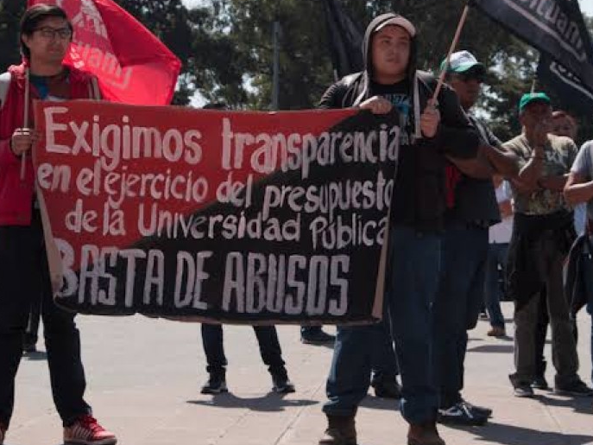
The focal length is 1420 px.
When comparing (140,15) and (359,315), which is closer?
(359,315)

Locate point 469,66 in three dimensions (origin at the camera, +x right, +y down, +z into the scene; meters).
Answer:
(0.95, -0.85, 7.81)

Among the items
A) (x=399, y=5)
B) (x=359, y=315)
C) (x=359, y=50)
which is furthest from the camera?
(x=399, y=5)

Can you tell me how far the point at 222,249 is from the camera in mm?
6368

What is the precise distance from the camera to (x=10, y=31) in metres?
50.0

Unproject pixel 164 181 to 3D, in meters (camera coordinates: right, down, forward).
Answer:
(-0.60, -0.18, 6.44)

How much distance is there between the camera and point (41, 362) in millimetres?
10949

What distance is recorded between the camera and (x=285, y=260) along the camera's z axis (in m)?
6.37

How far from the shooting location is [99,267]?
6.42 m

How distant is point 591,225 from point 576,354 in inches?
51.5

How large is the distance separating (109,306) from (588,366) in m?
5.31

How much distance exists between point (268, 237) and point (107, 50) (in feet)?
5.29

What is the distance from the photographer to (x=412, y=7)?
146 ft

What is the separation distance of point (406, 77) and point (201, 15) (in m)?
46.6

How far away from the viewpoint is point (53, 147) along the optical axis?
21.1 feet

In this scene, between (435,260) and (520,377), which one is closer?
(435,260)

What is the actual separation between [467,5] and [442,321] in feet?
6.03

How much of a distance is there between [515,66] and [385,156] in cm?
4679

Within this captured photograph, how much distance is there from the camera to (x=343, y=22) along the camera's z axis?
20.7m

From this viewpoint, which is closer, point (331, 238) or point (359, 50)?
point (331, 238)

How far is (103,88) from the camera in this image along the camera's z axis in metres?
7.28

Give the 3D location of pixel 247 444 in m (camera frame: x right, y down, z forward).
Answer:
(-0.23, 1.04, 6.67)

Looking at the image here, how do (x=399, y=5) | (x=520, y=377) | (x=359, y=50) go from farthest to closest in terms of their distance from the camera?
(x=399, y=5), (x=359, y=50), (x=520, y=377)
